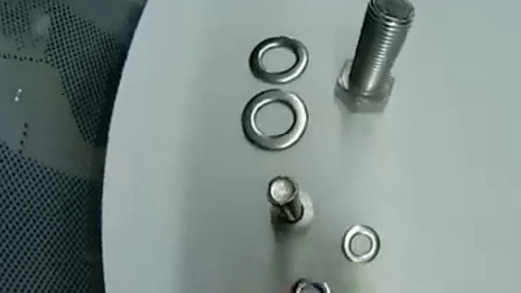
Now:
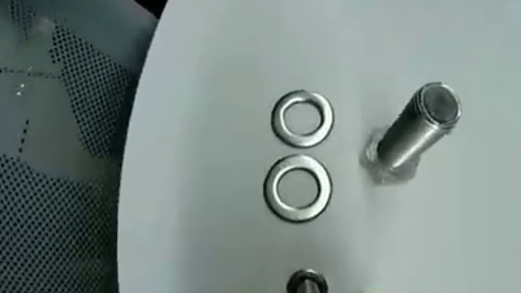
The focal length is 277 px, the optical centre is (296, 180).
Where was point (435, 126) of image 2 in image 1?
[392, 24]
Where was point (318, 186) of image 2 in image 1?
[294, 116]
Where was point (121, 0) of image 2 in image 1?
out of view
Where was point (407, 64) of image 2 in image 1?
hidden
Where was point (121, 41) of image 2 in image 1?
[114, 14]
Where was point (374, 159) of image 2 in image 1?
[347, 85]
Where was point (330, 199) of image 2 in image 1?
[306, 128]
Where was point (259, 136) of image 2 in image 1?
[238, 76]
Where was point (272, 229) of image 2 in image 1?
[250, 158]
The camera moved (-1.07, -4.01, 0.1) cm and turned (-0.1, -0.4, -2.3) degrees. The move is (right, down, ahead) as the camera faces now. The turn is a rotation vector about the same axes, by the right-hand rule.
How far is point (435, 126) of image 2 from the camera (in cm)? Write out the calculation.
Same point in image 1: (392, 24)
Lens distortion: too large to triangulate
Estimated depth ≈ 9.2 cm
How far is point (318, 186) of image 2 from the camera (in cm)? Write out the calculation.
Same point in image 1: (294, 116)
Lens distortion: small
Corrected for the turn = (294, 116) rotated by (0.1, 0.4, 2.3) degrees = (299, 116)
Parallax in y = 116 - 186 = -70 px
Pixels from centre = 116 - 180 = -64 px
Depth = (focal length · move down - pixels from centre · move ahead) / parallax = (277 · (-4.01) - (-64) · 0.1) / (-70) = (-1110.77 - (-6.4)) / (-70) = -1104.37 / (-70) = 15.8 cm
